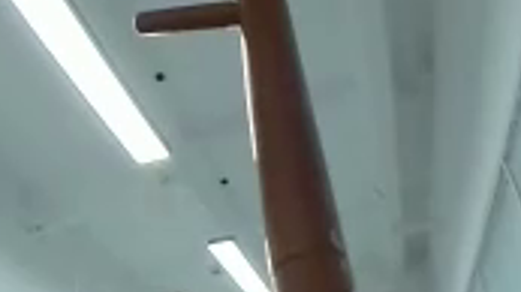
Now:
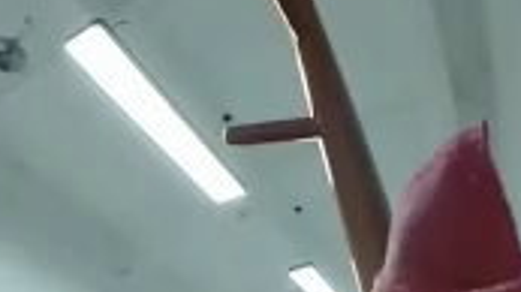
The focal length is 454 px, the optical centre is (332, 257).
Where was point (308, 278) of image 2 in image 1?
[228, 253]
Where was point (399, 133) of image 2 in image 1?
[336, 115]
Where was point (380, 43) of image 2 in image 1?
[327, 21]
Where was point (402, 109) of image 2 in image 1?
[341, 91]
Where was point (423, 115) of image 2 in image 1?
[360, 101]
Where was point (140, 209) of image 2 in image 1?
[59, 163]
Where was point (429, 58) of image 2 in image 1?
[374, 44]
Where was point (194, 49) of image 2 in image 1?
[134, 1]
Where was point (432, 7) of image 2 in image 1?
out of view
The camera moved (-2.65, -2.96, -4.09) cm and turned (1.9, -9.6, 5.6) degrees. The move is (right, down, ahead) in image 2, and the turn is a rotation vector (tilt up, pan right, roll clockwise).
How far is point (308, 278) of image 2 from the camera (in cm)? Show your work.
In image 1: (228, 253)
Lens distortion: small
Corrected for the turn = (228, 253) rotated by (-1.9, 9.6, -5.6) degrees = (306, 274)
Disparity in y = 274 - 278 = -4 px, too small to triangulate
Estimated depth ≈ 334.3 cm
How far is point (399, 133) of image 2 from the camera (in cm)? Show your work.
In image 1: (336, 115)
Lens distortion: small
Corrected for the turn = (336, 115) rotated by (-1.9, 9.6, -5.6) degrees = (399, 126)
Disparity in y = 126 - 133 = -7 px, too small to triangulate
Estimated depth ≈ 300.7 cm
